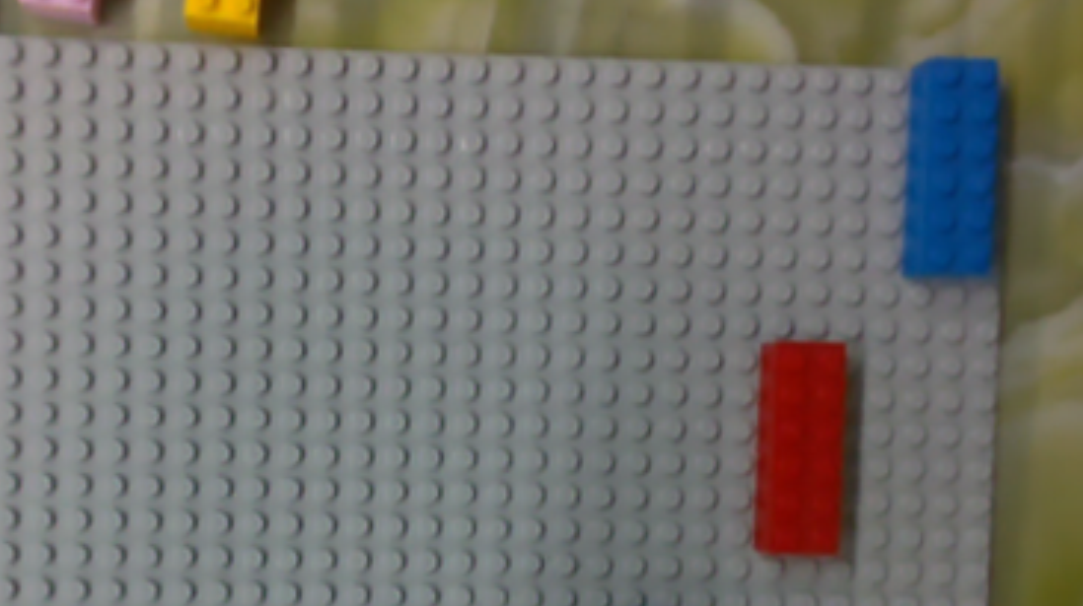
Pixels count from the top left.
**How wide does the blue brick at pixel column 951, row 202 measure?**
It's about 1.9 centimetres across.

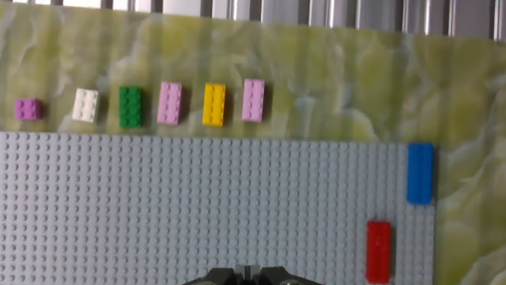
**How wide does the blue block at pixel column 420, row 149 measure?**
It's about 1.9 centimetres across.

